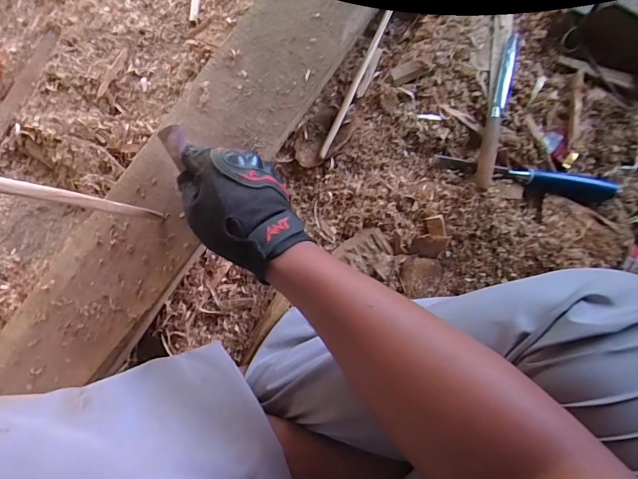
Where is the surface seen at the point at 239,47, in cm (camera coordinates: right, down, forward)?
(-9.6, -22.8, 48.1)

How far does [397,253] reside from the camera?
0.523m

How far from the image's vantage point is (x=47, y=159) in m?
0.522

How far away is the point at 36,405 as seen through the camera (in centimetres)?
31.3

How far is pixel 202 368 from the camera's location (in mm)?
424

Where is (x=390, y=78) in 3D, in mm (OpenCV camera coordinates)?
(92, -209, 536)

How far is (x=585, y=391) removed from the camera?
0.302m

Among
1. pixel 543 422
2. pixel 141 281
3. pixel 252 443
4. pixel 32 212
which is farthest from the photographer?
pixel 32 212

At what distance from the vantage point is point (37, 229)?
51.8 centimetres

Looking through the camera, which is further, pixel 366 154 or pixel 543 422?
pixel 366 154

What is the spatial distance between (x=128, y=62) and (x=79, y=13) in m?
0.098

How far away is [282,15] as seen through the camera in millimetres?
491

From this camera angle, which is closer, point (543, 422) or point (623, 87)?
point (543, 422)

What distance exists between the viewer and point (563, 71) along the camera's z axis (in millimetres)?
560

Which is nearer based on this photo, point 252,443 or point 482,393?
point 482,393

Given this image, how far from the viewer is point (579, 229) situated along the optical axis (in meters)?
0.535

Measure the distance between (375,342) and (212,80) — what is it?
0.359m

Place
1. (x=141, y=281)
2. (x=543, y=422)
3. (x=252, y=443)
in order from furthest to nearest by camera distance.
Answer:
(x=141, y=281) → (x=252, y=443) → (x=543, y=422)

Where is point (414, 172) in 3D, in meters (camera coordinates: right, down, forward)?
(0.124, -0.088, 0.544)

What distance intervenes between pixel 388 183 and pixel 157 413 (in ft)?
1.201

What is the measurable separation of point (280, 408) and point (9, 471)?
0.223 m

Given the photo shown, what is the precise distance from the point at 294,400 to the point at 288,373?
0.027 metres

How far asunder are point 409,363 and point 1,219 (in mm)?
537
